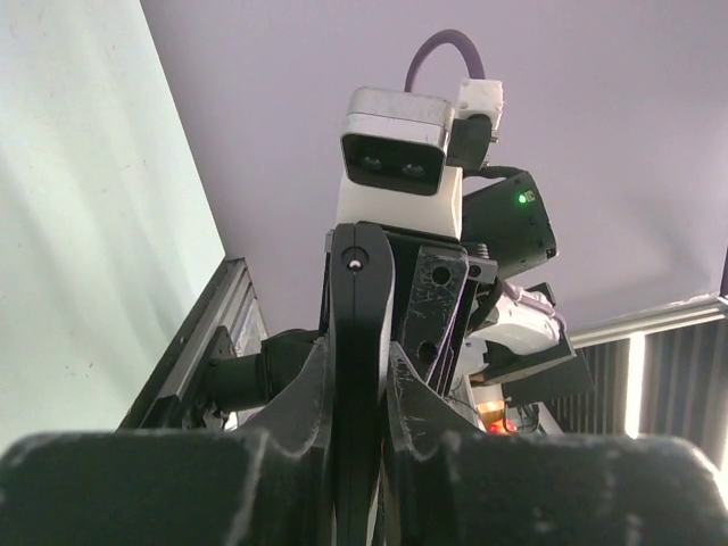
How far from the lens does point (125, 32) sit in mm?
501

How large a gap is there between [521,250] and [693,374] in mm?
2946

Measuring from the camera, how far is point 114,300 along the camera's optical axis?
0.374 meters

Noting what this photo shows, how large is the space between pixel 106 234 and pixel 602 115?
747 mm

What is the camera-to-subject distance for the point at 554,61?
2.273 feet

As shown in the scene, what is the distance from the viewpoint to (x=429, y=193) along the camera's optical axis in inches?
7.94

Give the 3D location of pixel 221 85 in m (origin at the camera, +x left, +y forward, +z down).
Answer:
(0.225, 0.676, -0.292)

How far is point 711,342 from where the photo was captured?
237.1 centimetres

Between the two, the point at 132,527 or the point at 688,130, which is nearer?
the point at 132,527

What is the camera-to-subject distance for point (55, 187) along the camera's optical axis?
32.4 cm

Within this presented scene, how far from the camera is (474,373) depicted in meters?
0.560

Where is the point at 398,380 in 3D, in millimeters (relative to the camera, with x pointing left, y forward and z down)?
(-7, 102, 24)

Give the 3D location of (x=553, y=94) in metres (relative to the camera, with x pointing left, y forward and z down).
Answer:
(-0.300, 0.714, -0.294)

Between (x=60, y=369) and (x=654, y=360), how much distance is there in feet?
10.878

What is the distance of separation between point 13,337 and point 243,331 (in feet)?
1.452

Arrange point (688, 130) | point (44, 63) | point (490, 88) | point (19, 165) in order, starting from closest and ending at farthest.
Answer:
point (490, 88) < point (19, 165) < point (44, 63) < point (688, 130)

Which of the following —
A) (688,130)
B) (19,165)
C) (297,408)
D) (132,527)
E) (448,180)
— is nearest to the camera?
(132,527)

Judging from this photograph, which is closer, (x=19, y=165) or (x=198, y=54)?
(x=19, y=165)

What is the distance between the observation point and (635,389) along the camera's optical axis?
9.849 feet

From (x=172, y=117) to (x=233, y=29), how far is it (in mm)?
172

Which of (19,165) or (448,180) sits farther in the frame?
(19,165)

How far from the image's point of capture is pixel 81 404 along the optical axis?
12.00 inches
